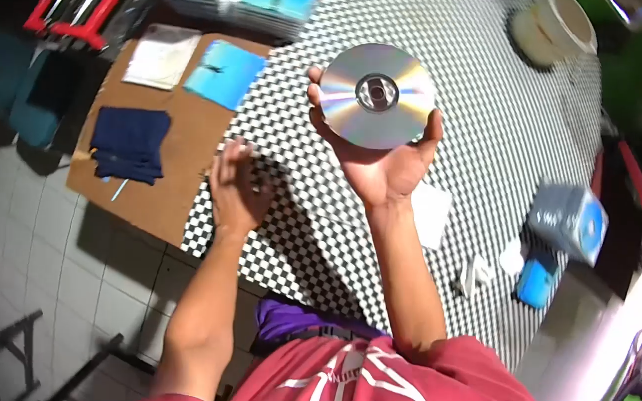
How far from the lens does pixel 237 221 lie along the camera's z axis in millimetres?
502

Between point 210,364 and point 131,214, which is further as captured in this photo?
point 131,214

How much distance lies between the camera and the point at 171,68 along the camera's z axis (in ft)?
1.689

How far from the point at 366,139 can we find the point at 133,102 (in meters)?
0.478

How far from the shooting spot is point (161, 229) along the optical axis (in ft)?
1.705

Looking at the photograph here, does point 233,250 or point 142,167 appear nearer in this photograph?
point 233,250

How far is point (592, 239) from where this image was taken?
48.0 centimetres

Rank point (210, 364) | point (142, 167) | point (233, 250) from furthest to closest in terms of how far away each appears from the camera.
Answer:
1. point (142, 167)
2. point (233, 250)
3. point (210, 364)

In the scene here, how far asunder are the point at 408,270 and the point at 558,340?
226.2 centimetres

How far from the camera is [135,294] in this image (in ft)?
4.214

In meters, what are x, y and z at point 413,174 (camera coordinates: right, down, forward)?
(0.100, -0.029, 0.323)

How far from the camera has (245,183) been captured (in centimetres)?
52.4

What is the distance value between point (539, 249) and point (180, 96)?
2.884ft

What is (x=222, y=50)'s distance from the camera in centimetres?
53.3

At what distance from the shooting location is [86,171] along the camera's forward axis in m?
0.491

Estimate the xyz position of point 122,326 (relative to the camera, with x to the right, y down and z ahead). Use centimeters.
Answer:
(-107.5, 65.8, 130.0)

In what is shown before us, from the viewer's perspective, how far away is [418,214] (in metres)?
0.587

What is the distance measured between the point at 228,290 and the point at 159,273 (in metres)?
1.163

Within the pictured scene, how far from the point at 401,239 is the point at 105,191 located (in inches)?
21.52

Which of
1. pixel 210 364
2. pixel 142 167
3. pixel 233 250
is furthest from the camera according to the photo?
pixel 142 167

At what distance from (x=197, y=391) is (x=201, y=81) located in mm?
522

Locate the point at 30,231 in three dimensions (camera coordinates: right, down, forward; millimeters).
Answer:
(-1701, 118, 1181)
